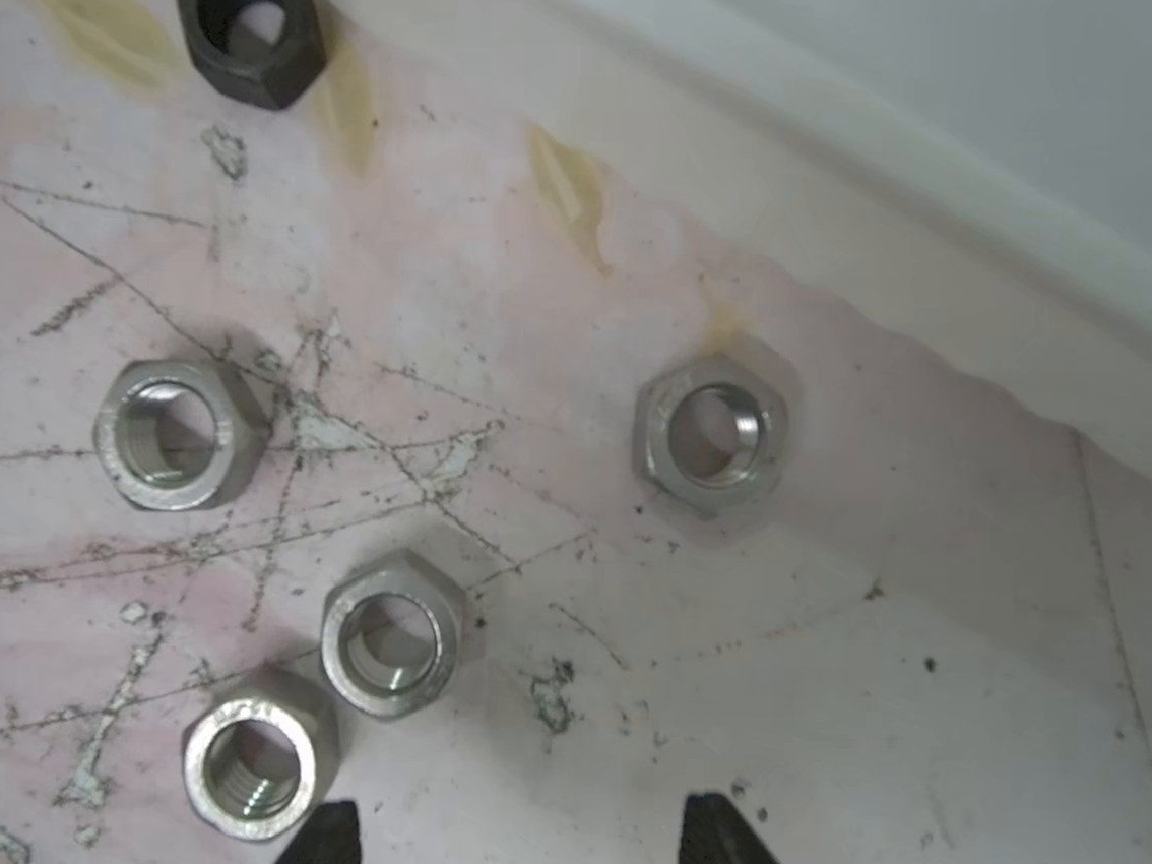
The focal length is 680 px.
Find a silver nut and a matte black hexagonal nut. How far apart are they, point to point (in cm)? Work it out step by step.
Silver nut: pixel (162, 474), depth ≈ 11.9 cm
Matte black hexagonal nut: pixel (256, 71), depth ≈ 11.2 cm
Offset across the image ≈ 6.4 cm
Depth offset = 11.9 - 11.2 = 0.7 cm
Distance = √(offset across the image² + depth offset²) = √(6.4² + 0.7²) = 6.4 cm
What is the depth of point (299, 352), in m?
0.12
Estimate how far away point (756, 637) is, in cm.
12.7
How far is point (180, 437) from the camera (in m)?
0.12
